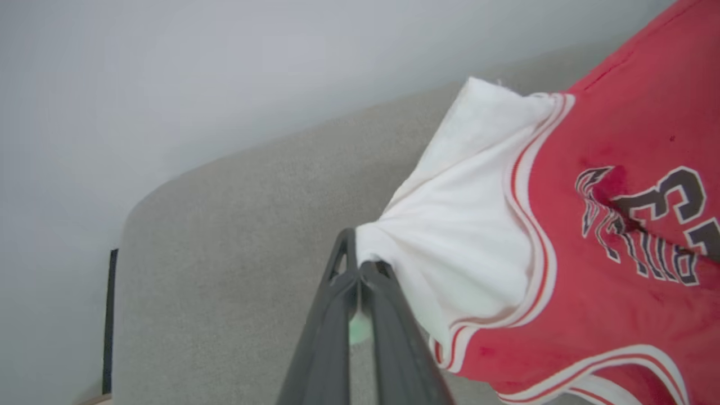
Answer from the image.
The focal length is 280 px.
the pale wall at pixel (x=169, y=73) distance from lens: 0.372 m
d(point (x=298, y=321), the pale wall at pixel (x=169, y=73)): 0.381 m
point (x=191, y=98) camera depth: 0.412 m
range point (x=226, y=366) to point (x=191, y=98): 0.383 m
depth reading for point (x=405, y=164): 0.322 m
